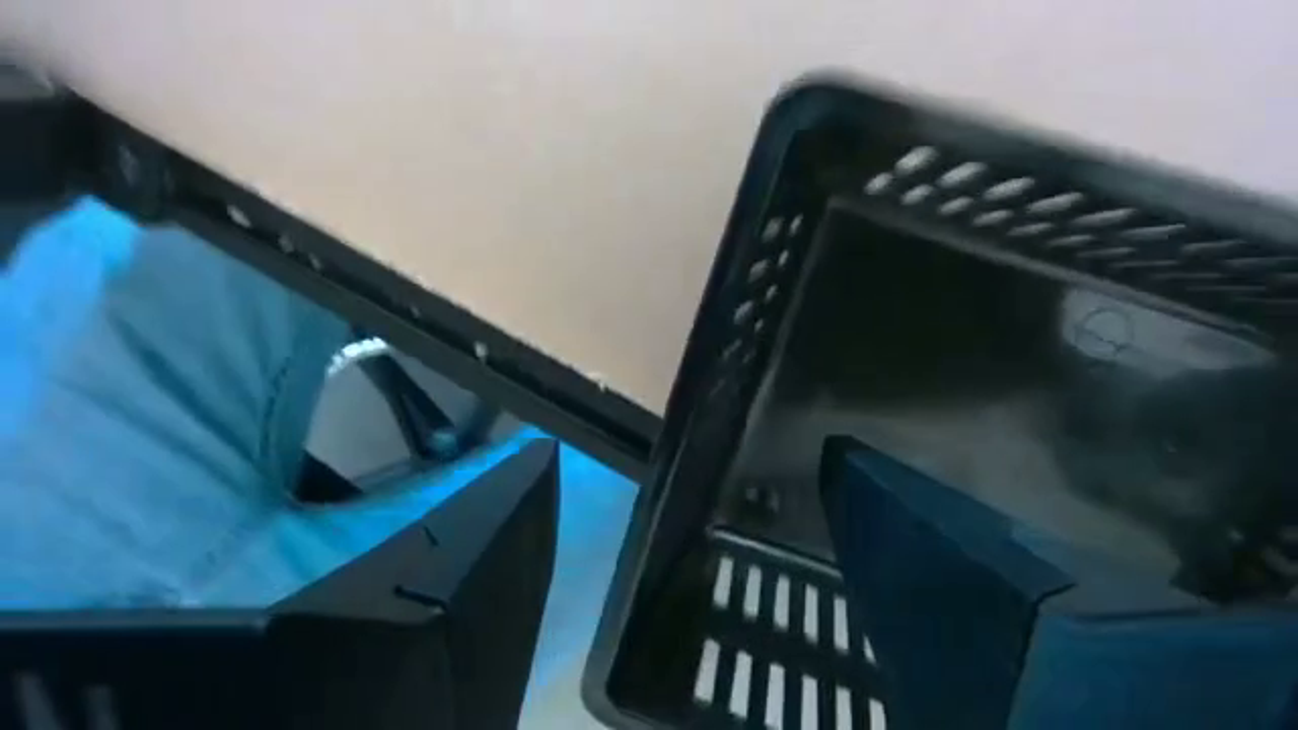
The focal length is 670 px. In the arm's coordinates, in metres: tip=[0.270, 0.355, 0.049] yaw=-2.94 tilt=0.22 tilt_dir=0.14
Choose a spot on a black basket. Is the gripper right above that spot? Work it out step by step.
Black basket: pixel (966, 266)
Going straight down, the gripper lands at: (736, 388)
Gap right in the image ≈ 0.045 m
Gap up in the image ≈ 0.027 m
Image right, in the arm's axes = (cos(yaw), sin(yaw)) = (cos(-2.94), sin(-2.94)) = (-0.980, -0.200)
Image up, in the arm's axes = (-sin(yaw), cos(yaw)) = (0.200, -0.980)
Move = gap right × image right + gap up × image up = 0.045 × (-0.980, -0.200) + 0.027 × (0.200, -0.980) = (-0.039, -0.035) m
New position = tip + move = (0.270, 0.355) + (-0.039, -0.035) = (0.231, 0.320) m
Length of the move = √((-0.039)² + (-0.035)²) = 0.052 m
Lined up (within 0.02 m)? 0.052 ≥ 0.02, so no
